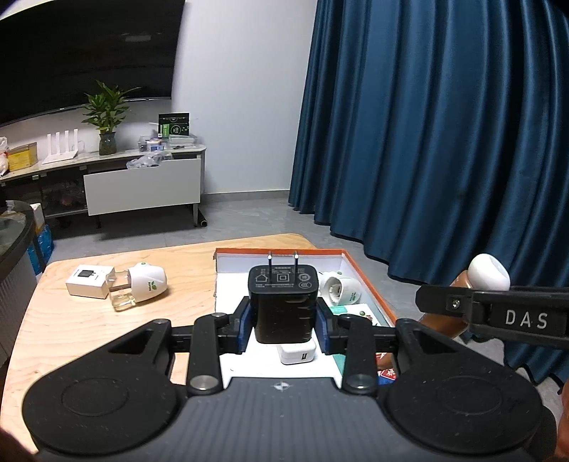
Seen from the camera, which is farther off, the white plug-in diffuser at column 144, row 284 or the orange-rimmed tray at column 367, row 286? The orange-rimmed tray
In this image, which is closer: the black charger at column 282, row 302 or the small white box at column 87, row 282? The black charger
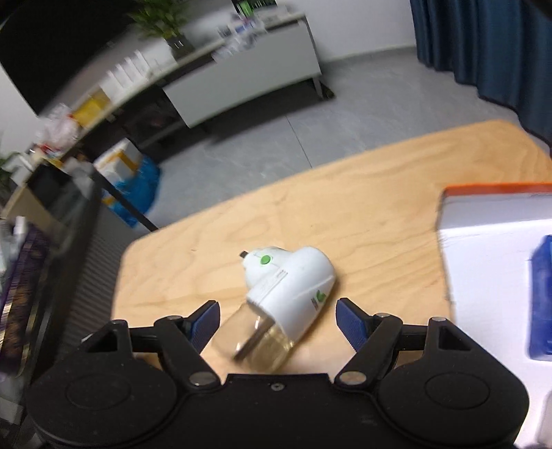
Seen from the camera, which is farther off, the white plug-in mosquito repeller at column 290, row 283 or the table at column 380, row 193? The table
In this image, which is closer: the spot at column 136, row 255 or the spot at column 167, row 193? The spot at column 136, row 255
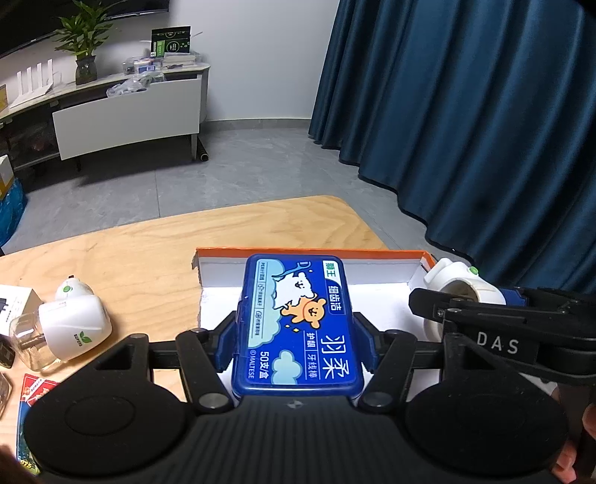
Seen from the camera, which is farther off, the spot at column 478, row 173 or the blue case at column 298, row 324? The spot at column 478, row 173
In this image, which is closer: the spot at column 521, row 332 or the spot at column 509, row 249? The spot at column 521, row 332
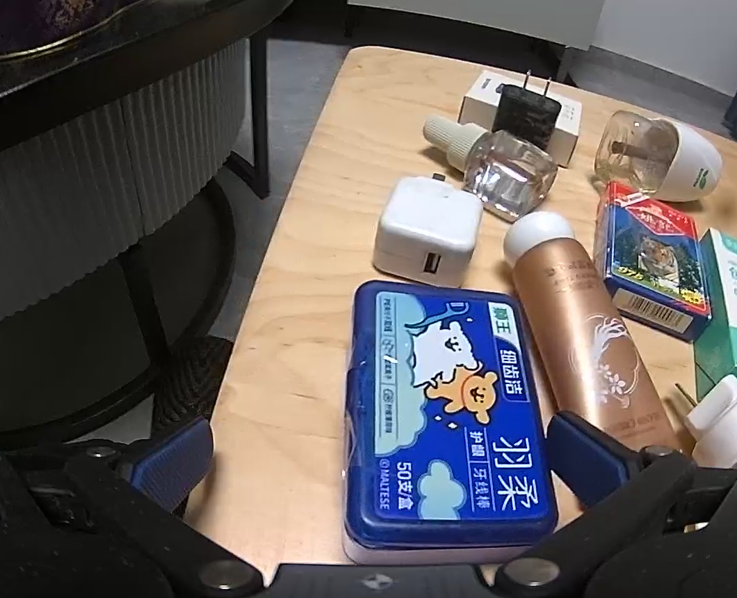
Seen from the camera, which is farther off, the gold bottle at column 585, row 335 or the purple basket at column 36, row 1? The purple basket
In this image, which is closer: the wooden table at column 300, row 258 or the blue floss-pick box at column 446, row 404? The blue floss-pick box
